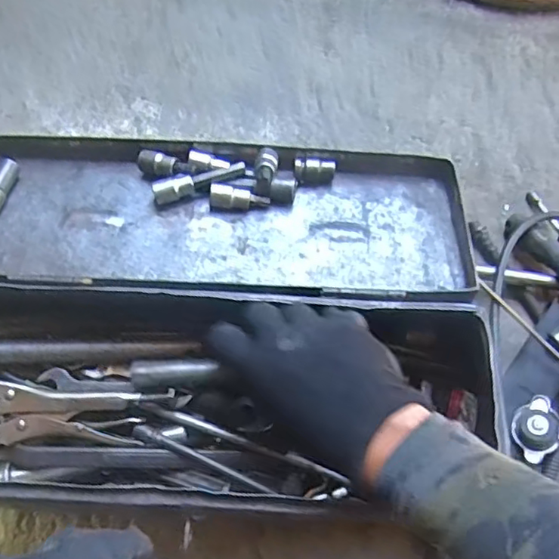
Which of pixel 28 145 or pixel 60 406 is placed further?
pixel 28 145

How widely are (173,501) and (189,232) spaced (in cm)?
23.1

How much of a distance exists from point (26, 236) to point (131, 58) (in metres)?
0.324

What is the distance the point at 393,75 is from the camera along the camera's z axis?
729mm

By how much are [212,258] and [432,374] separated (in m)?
0.218

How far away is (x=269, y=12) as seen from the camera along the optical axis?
761 mm

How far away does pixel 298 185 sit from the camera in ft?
1.809

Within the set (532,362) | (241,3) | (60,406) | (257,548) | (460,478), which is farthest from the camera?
(241,3)

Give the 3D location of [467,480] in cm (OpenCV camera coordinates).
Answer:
(9.7, 10.3, 29.5)

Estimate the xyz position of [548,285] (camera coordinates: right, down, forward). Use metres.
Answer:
(0.283, 0.007, 0.603)

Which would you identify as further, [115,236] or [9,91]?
[9,91]

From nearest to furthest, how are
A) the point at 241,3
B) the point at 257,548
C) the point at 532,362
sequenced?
the point at 257,548, the point at 532,362, the point at 241,3

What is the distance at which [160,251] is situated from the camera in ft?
1.640

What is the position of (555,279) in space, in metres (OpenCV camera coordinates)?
(0.292, 0.000, 0.604)

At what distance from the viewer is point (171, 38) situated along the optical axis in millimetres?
734

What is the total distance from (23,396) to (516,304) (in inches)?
19.03

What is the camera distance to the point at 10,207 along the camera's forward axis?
1.712 ft

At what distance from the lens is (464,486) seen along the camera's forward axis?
0.294 metres

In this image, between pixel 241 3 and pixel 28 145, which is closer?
pixel 28 145

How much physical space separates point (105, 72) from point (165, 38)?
9.0 cm

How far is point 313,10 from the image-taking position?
76.6 cm

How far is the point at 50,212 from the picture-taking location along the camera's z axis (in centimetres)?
52.0

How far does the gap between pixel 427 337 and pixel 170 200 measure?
0.859 ft
